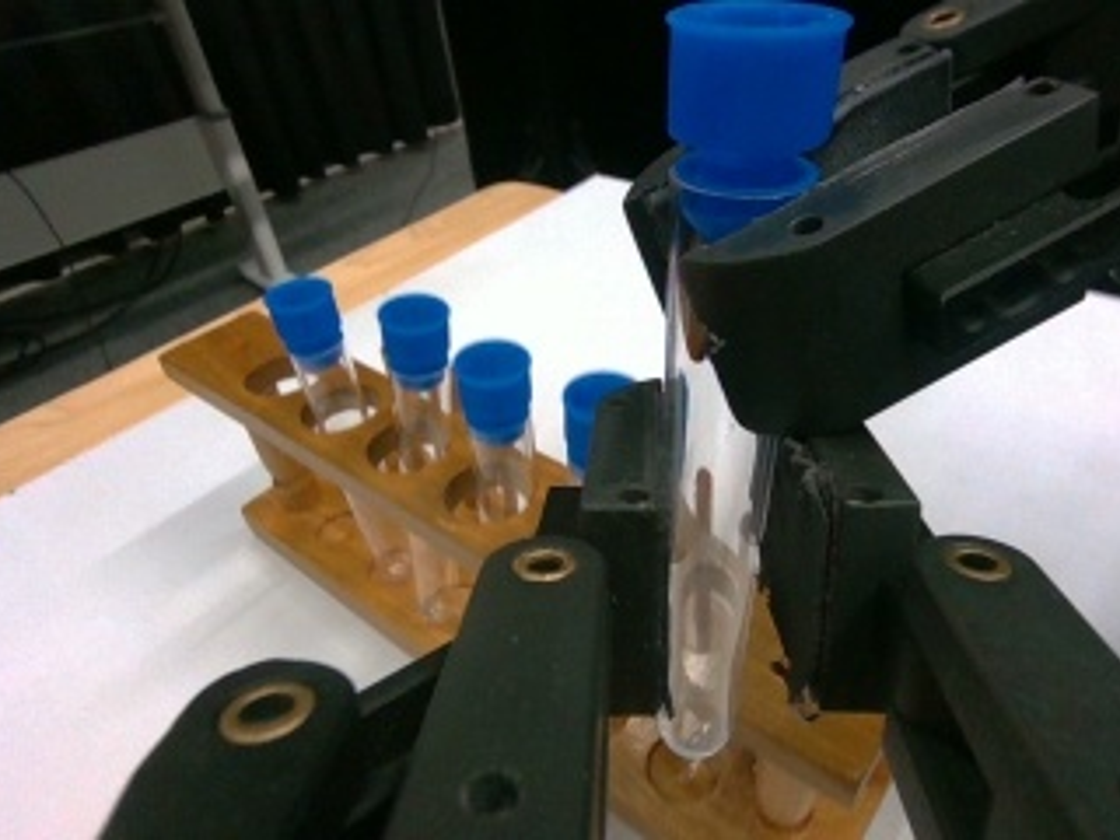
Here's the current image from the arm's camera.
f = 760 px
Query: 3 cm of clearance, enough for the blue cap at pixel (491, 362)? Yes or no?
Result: Yes.
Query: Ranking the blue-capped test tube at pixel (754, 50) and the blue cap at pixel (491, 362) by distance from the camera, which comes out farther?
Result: The blue cap.
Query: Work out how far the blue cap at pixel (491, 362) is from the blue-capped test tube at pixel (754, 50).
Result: Best guess: 11.2 cm.
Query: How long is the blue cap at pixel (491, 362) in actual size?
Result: close to 2.2 cm
